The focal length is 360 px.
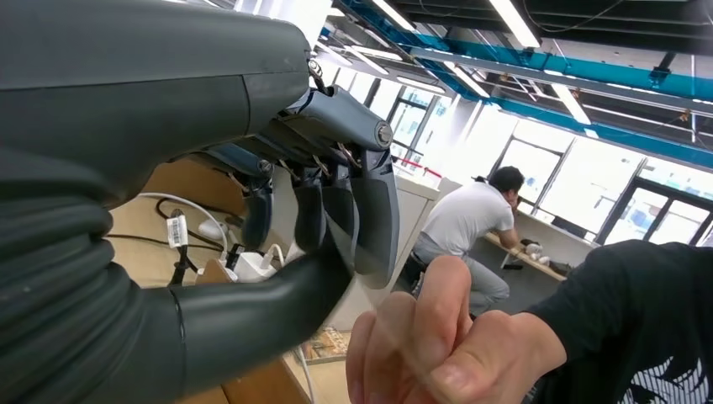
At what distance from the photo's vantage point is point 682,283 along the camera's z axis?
1.630 ft

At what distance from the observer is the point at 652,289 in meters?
0.498
